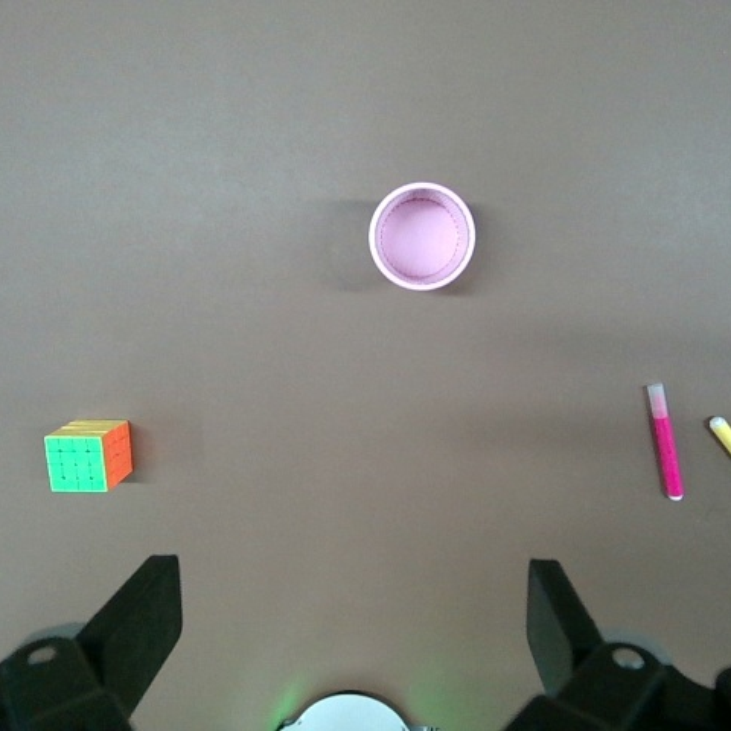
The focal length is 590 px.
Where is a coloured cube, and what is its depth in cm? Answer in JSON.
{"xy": [87, 453], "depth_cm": 59.4}
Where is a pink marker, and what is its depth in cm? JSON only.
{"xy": [655, 392], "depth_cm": 62.0}
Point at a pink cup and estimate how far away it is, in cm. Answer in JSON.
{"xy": [422, 227], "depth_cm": 58.8}
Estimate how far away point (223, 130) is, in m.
0.582
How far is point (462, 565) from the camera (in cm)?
67.3
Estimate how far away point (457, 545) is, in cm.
66.8
